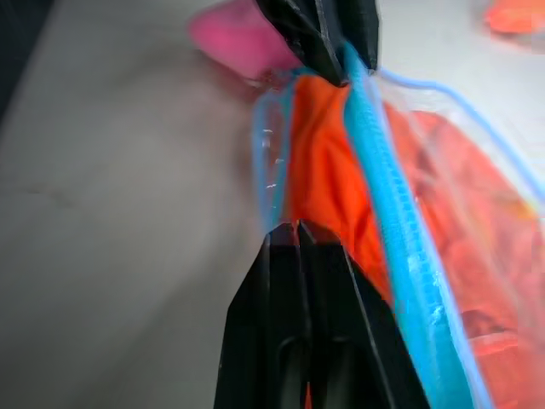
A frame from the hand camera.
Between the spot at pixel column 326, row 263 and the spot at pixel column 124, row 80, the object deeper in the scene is the spot at pixel column 124, row 80.
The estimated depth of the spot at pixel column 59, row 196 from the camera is 16.3 cm.
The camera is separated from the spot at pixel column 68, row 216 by 15.9 cm.
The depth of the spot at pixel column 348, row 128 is 10.2 cm.
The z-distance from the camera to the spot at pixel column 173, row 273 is 15.3 cm.
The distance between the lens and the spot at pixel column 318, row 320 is 6.1 cm.
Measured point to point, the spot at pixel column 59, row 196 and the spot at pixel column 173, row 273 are 6.9 cm apart.
